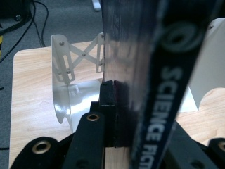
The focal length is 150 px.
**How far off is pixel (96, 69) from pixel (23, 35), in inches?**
46.3 in

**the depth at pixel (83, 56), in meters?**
0.324 m

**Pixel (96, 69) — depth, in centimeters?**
38.0 cm

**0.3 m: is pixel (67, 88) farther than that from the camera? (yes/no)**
yes

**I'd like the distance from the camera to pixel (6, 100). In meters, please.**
0.966 m

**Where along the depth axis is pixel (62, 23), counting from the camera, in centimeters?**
134.9 cm

